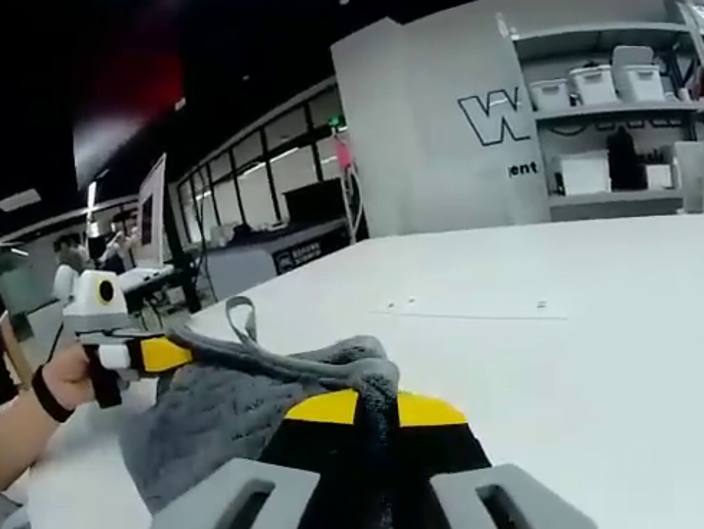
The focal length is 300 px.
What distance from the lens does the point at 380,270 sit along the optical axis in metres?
0.708

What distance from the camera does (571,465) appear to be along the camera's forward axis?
122 millimetres

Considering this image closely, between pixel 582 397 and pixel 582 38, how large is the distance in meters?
2.306

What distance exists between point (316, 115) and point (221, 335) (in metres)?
3.916

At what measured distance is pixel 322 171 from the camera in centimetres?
396.4

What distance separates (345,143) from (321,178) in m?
1.106

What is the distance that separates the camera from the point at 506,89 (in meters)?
2.034

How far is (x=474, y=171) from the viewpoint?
100.4 centimetres

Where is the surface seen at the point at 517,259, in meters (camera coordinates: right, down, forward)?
(0.330, -0.008, 0.544)

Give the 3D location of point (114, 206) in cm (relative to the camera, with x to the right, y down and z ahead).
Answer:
(-509.3, -116.7, 492.9)

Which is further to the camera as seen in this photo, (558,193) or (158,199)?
(558,193)

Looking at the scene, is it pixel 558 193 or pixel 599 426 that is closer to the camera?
pixel 599 426

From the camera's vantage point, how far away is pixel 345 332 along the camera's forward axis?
41.9cm

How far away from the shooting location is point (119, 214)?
16.370 ft

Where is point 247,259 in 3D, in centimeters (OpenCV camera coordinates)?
(-84.0, -3.6, 235.6)

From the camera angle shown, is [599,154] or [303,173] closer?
[599,154]

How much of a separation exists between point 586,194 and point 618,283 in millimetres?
1658

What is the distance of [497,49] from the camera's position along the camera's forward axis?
1.914 meters

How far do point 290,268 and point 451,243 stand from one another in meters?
1.737

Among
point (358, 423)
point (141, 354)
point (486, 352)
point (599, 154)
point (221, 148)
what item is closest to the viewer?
point (358, 423)

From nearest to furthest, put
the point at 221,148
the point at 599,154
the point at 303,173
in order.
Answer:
1. the point at 599,154
2. the point at 303,173
3. the point at 221,148

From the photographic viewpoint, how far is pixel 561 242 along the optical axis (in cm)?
57.6

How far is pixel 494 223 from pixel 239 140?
195.37 inches
